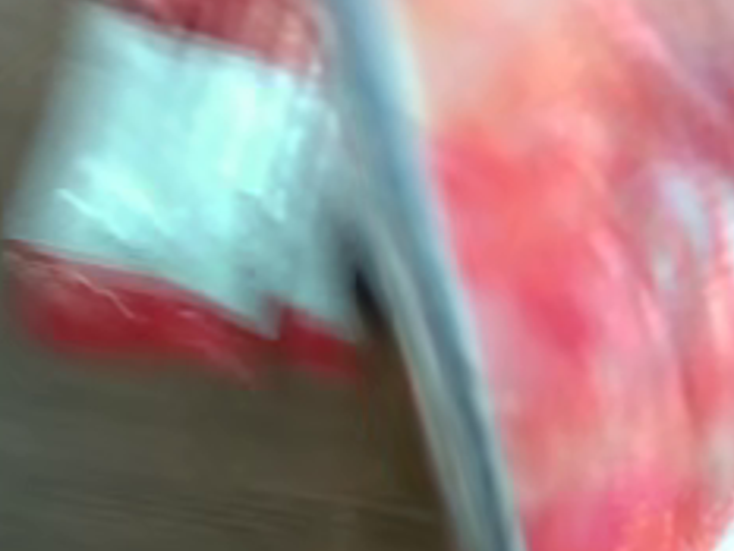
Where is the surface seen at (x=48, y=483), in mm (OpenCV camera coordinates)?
(-37, 24, 117)

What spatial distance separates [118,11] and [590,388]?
0.05 meters

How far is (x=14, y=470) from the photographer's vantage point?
0.12 metres

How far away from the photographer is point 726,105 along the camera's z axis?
0.07 m

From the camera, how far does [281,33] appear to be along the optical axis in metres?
0.09

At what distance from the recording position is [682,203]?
0.07 meters

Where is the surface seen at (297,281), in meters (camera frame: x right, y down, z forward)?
(-0.007, 0.001, 0.097)

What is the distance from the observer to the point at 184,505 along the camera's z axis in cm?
11.6

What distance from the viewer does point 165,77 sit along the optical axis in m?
0.09

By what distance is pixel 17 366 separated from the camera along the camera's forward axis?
0.11m

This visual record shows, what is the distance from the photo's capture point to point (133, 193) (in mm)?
95

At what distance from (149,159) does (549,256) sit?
0.128ft

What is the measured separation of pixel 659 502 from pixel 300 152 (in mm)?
42

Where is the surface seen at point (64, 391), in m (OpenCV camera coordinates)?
(-0.034, 0.013, 0.114)

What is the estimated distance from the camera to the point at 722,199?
0.07 m

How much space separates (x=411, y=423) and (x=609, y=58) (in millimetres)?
51

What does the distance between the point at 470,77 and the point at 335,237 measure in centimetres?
2.6

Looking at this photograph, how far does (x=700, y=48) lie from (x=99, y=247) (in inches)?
2.24
